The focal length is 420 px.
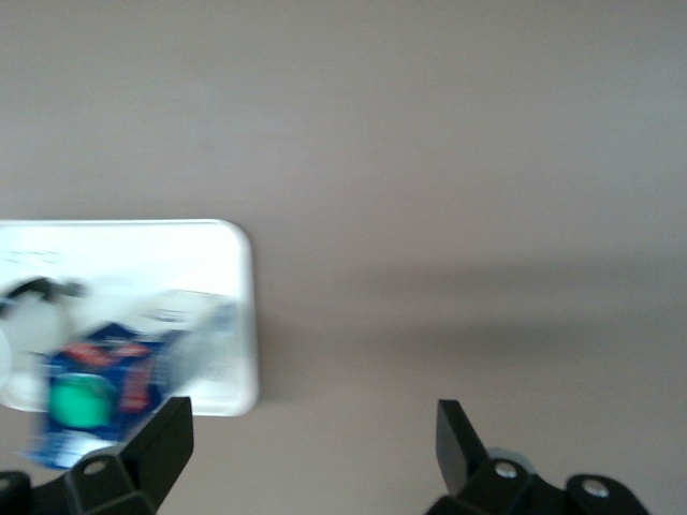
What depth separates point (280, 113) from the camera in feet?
1.375

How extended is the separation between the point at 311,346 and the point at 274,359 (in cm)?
4.6

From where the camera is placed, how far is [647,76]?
15.25 inches

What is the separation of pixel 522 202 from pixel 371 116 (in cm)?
17.3

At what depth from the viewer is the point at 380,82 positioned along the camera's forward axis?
0.407m

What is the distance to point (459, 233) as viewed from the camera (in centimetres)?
42.3

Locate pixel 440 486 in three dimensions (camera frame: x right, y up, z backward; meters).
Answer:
(0.107, -0.258, -0.467)

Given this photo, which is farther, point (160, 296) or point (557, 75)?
point (160, 296)

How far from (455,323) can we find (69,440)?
344 mm

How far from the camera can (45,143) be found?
17.40 inches

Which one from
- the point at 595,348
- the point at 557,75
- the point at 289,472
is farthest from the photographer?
the point at 289,472

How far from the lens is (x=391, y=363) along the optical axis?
0.450 metres

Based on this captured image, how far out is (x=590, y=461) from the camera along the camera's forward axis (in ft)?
1.469

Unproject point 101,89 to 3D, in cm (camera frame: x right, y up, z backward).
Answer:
(-25.5, 17.7, -42.9)

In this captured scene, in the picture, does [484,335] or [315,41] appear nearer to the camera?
[315,41]

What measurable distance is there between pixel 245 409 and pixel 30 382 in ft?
0.867

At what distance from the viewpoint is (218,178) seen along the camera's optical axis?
0.434m
